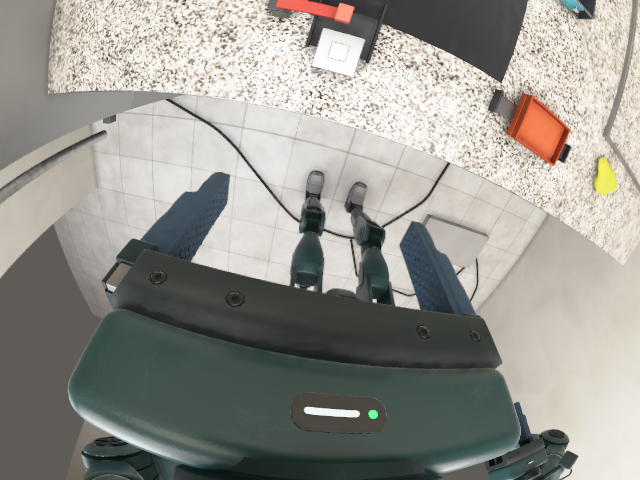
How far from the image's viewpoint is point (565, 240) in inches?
51.97

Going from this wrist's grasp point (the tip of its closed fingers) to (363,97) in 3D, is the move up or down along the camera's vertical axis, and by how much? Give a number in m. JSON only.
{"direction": "up", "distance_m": 0.233}

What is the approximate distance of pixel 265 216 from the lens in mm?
1632

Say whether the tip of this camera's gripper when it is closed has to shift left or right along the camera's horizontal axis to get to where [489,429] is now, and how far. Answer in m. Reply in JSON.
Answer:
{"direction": "right", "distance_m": 0.040}

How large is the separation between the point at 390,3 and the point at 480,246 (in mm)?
1785

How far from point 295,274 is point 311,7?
2.346 feet

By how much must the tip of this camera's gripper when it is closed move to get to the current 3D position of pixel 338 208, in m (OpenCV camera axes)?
(0.113, -0.176, 1.437)

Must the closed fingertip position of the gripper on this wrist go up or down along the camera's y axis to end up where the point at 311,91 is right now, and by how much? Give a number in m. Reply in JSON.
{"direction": "up", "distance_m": 0.241}

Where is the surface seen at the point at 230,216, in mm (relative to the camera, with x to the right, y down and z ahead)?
(-586, -154, 1635)

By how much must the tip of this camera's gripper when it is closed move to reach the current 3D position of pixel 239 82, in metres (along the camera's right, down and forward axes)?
(-0.144, -0.264, 0.240)

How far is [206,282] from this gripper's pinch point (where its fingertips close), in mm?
100

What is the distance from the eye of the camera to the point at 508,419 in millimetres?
44

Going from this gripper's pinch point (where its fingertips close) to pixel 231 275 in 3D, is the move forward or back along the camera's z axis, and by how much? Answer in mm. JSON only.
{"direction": "back", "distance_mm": 88}

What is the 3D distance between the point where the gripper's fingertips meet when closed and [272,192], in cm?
142.2

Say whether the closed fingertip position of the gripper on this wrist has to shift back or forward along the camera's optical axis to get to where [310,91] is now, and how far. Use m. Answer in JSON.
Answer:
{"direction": "forward", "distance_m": 0.252}

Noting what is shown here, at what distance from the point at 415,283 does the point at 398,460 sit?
0.104m

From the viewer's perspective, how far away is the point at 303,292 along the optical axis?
0.218 ft

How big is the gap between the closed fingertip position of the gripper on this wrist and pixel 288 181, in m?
1.390

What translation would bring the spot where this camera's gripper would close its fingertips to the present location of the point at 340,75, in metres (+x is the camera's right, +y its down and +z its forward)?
(0.035, -0.265, 0.234)

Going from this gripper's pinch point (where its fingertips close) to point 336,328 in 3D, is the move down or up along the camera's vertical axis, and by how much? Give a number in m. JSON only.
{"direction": "down", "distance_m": 0.038}
